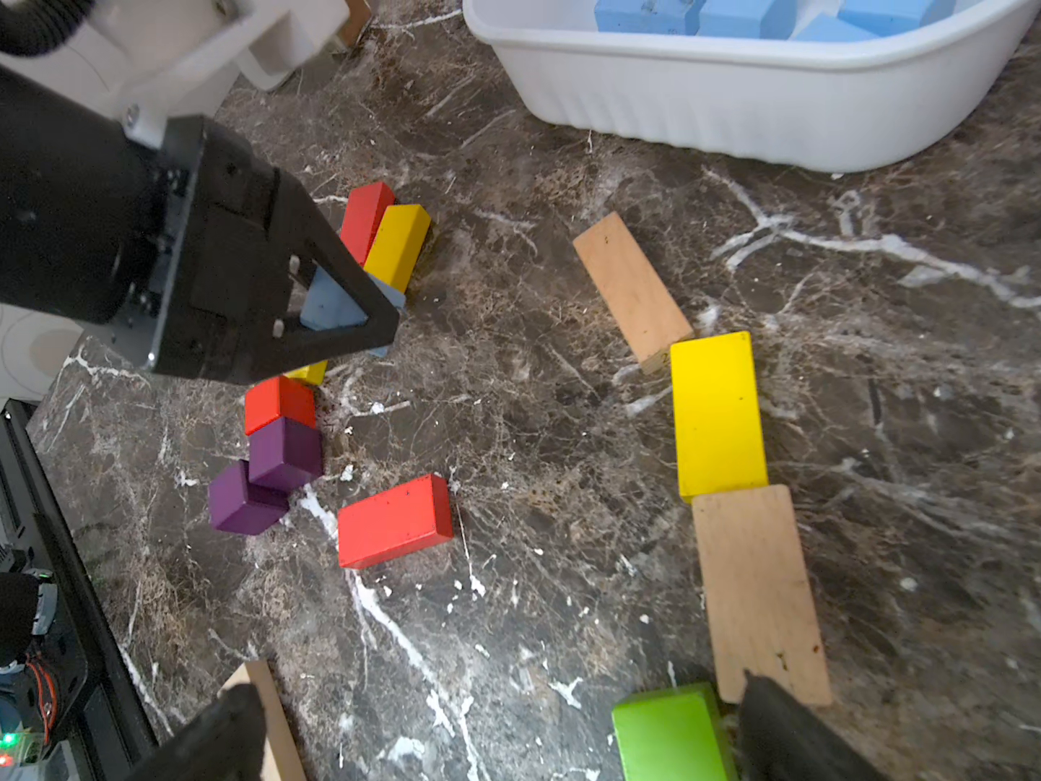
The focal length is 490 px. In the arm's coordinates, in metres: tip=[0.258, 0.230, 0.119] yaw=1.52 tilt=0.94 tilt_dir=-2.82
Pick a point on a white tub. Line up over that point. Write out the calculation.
White tub: at (746, 105)
Where the gripper would land: (629, 676)
Error right in the image ≈ 0.075 m
Error up in the image ≈ 0.193 m
Image right, in the arm's axes = (cos(yaw), sin(yaw)) = (cos(1.52), sin(1.52)) = (0.051, 0.999)
Image up, in the arm's axes = (-sin(yaw), cos(yaw)) = (-0.999, 0.051)
Move = error right * image right + error up * image up = 0.075 * (0.051, 0.999) + 0.193 * (-0.999, 0.051) = (-0.189, 0.085) m
New position = tip + move = (0.258, 0.230) + (-0.189, 0.085) = (0.069, 0.315) m
Distance to move = sqrt((-0.189)^2 + 0.085^2) = 0.207 m
Lined up before the move (within 0.02 m)? 0.207 >= 0.02, so no
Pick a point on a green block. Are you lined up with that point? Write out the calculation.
Green block: at (673, 750)
Where the gripper would land: (629, 676)
Error right in the image ≈ 0.018 m
Error up in the image ≈ -0.017 m
Image right, in the arm's axes = (cos(yaw), sin(yaw)) = (cos(1.52), sin(1.52)) = (0.051, 0.999)
Image up, in the arm's axes = (-sin(yaw), cos(yaw)) = (-0.999, 0.051)
Move = error right * image right + error up * image up = 0.018 * (0.051, 0.999) + (-0.017) * (-0.999, 0.051) = (0.018, 0.017) m
New position = tip + move = (0.258, 0.230) + (0.018, 0.017) = (0.276, 0.247) m
Distance to move = sqrt(0.018^2 + 0.017^2) = 0.025 m
Lined up (within 0.02 m)? 0.025 >= 0.02, so no
